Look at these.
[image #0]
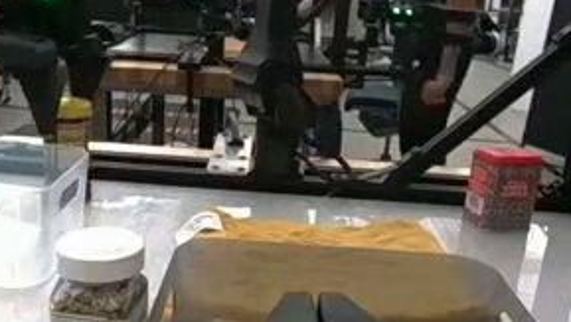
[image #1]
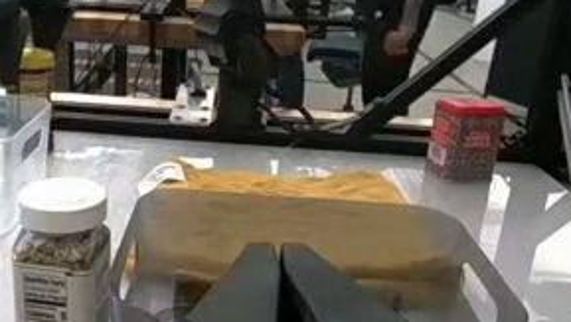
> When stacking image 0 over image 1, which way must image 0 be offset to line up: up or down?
up
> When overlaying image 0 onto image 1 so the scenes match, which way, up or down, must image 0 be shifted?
up
